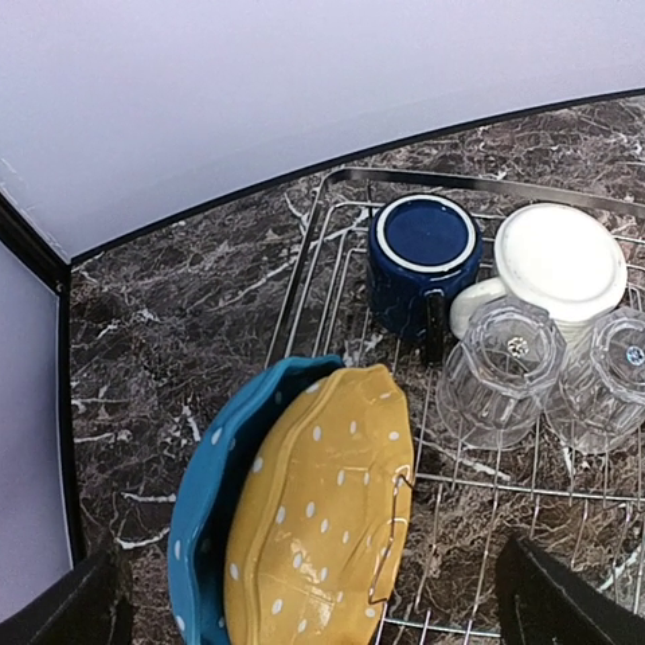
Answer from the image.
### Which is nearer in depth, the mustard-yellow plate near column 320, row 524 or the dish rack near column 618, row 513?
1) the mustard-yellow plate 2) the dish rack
1

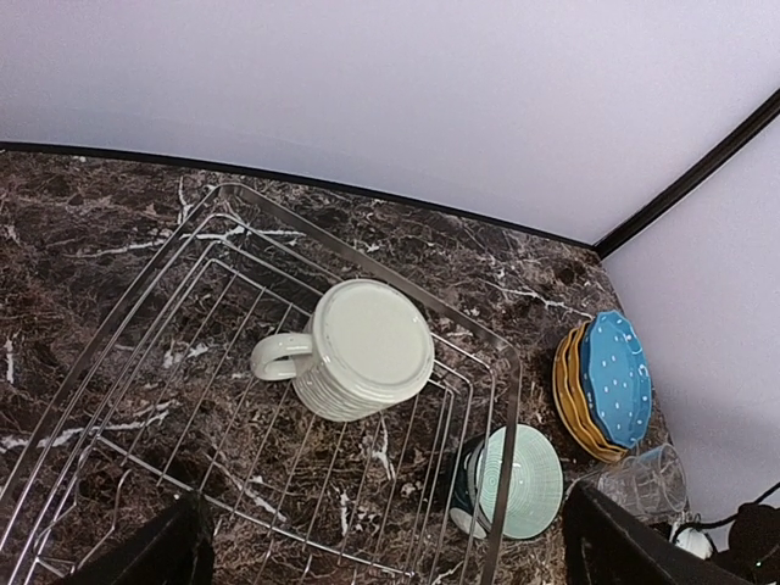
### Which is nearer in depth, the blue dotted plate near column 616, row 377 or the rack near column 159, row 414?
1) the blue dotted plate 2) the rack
2

